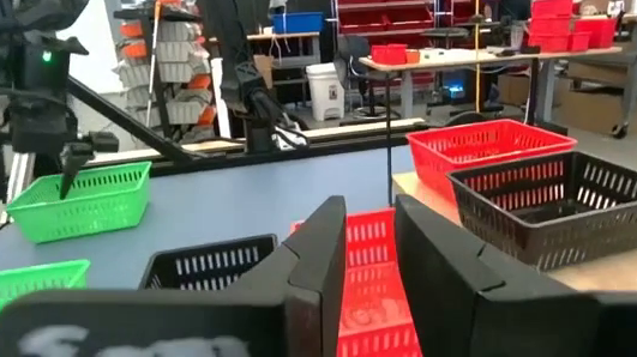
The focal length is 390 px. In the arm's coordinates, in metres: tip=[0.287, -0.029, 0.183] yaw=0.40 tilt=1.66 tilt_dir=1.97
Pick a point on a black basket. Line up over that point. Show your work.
Black basket: at (562, 207)
Spot straight below the gripper: below the picture
Error right in the picture ≈ 0.210 m
Error up in the picture ≈ 0.256 m
Picture right, in the arm's axes = (cos(yaw), sin(yaw)) = (cos(0.40), sin(0.40)) = (0.921, 0.389)
Picture up, in the arm's axes = (-sin(yaw), cos(yaw)) = (-0.389, 0.921)
Move = error right · picture right + error up · picture up = 0.210 · (0.921, 0.389) + 0.256 · (-0.389, 0.921) = (0.094, 0.317) m
Target = tip + move = (0.287, -0.029) + (0.094, 0.317) = (0.381, 0.288) m
Length of the move = √(0.094² + 0.317²) = 0.331 m
Lined up before the move (within 0.02 m)? 0.331 ≥ 0.02, so no
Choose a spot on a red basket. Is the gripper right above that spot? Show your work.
Red basket: at (457, 147)
Spot straight below the gripper: below the picture
Error right in the picture ≈ 0.137 m
Error up in the picture ≈ 0.360 m
Picture right, in the arm's axes = (cos(yaw), sin(yaw)) = (cos(0.40), sin(0.40)) = (0.921, 0.389)
Picture up, in the arm's axes = (-sin(yaw), cos(yaw)) = (-0.389, 0.921)
Move = error right · picture right + error up · picture up = 0.137 · (0.921, 0.389) + 0.360 · (-0.389, 0.921) = (-0.014, 0.385) m
Target = tip + move = (0.287, -0.029) + (-0.014, 0.385) = (0.273, 0.356) m
Length of the move = √((-0.014)² + 0.385²) = 0.385 m
Lined up (within 0.02 m)? 0.385 ≥ 0.02, so no
